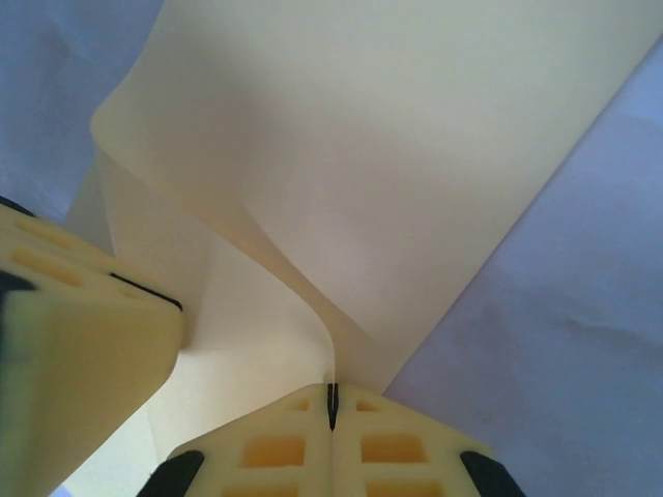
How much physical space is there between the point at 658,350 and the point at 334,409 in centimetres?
6.2

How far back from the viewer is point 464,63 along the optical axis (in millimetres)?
80

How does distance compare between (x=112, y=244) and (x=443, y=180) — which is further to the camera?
(x=112, y=244)

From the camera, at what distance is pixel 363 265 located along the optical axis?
0.090 m

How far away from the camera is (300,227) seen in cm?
9.3

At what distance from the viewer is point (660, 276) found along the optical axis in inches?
2.95

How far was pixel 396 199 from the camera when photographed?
0.284 feet

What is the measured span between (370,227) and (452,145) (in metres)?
0.024

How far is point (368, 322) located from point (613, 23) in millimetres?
73

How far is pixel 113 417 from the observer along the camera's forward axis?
0.069m

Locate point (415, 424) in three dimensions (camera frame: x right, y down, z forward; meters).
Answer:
(0.015, 0.030, 0.072)

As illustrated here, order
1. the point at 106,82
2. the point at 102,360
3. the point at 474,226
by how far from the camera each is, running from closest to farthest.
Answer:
the point at 102,360, the point at 474,226, the point at 106,82

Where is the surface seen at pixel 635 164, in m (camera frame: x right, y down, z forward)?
(0.056, -0.016, 0.074)

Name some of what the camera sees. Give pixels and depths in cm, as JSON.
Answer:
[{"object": "sheet", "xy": [414, 155], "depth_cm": 8.4}]

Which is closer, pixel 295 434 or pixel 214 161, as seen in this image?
pixel 295 434

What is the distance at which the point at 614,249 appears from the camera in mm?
76

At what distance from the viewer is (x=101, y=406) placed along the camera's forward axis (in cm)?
6.4

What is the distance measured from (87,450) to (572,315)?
0.294 ft
